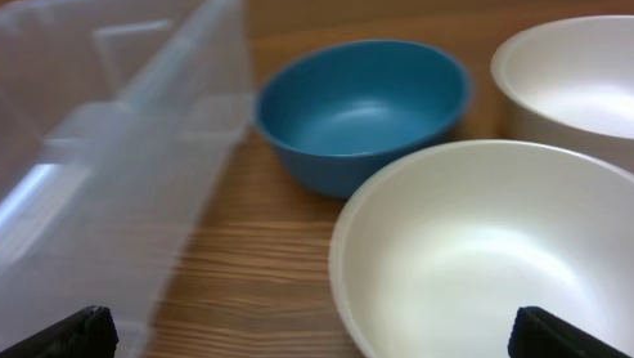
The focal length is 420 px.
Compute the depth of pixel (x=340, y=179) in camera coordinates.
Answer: It's about 0.287 meters away.
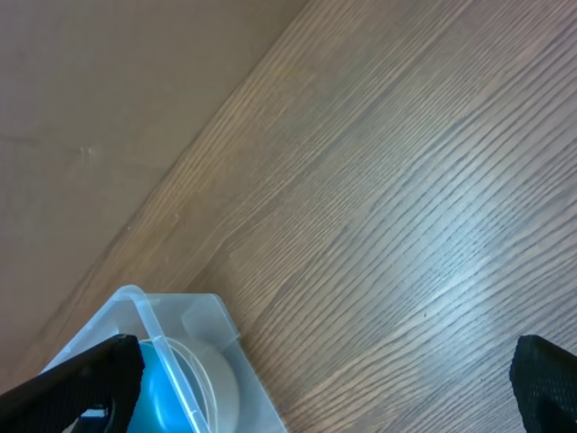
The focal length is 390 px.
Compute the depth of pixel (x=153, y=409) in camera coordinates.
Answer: It's about 0.517 meters away.
